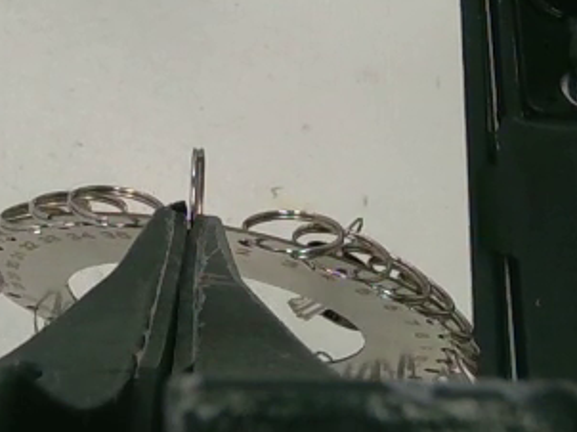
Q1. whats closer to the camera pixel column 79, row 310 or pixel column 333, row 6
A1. pixel column 79, row 310

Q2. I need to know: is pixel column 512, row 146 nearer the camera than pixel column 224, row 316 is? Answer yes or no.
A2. no

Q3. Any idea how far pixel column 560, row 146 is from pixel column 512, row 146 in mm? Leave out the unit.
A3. 27

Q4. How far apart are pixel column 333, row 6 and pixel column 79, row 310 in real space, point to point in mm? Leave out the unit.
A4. 421

